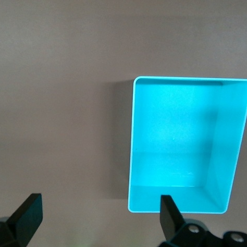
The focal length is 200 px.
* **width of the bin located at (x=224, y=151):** 25.2 centimetres
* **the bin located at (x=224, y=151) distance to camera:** 48.5 centimetres
